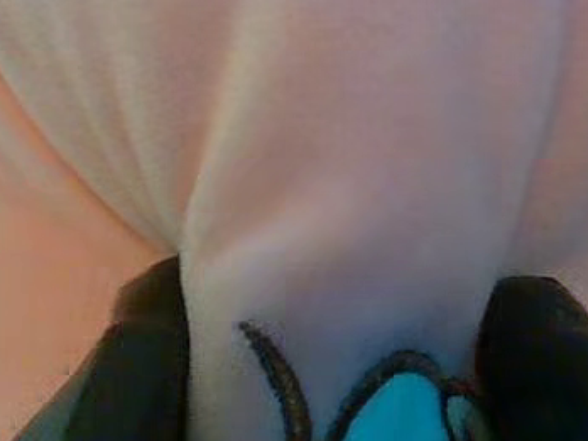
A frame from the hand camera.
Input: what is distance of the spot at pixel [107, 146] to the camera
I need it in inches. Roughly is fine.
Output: About 3 in.
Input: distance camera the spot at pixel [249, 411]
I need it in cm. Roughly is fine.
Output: About 7 cm.
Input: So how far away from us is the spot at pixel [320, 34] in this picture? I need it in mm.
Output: About 65 mm.
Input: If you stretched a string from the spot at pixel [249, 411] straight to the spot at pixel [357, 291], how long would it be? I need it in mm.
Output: About 16 mm.
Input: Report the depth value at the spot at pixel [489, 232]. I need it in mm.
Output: About 78 mm.
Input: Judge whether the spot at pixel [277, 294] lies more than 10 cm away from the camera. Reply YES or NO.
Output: NO.
